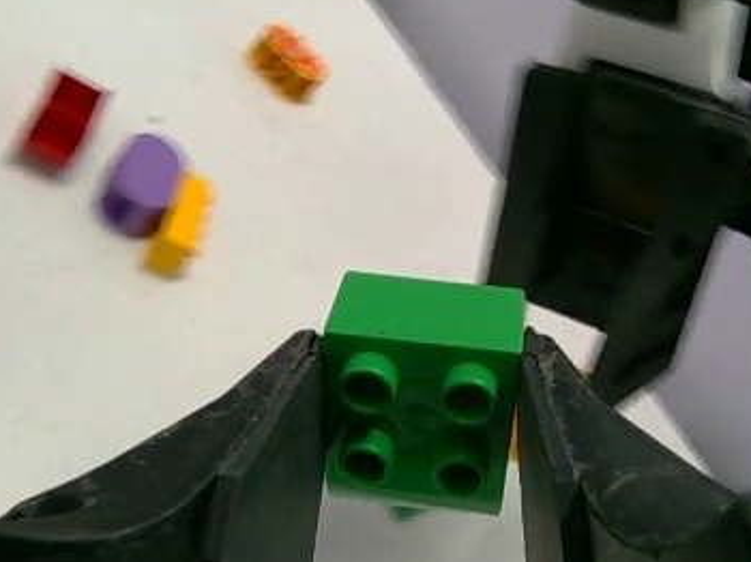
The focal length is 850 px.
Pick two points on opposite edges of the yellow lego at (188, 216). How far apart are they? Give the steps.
Real span ~ 6.8 cm
Endpoints: (158, 273), (207, 182)
Apparent span = sqrt((207 - 158)**2 + (273 - 182)**2) = 103 px
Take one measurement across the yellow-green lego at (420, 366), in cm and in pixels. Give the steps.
Real span ~ 4.0 cm
Endpoints: (406, 506), (429, 282)
Apparent span = sqrt((429 - 406)**2 + (506 - 282)**2) = 225 px
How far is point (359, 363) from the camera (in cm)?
13.2
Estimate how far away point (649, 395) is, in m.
0.880
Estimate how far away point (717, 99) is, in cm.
28.8
